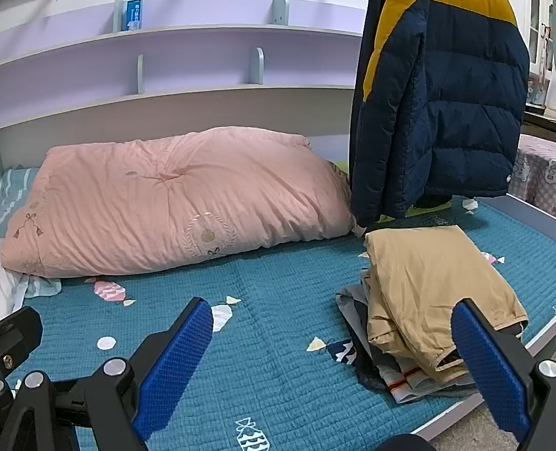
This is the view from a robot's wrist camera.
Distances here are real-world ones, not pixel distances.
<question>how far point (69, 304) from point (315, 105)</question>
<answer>about 117.9 cm</answer>
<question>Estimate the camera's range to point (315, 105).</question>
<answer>about 132.0 cm</answer>
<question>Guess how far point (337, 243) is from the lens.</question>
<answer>about 88.7 cm</answer>
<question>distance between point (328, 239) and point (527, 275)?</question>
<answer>about 58.2 cm</answer>
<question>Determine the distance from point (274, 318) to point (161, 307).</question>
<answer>about 25.4 cm</answer>
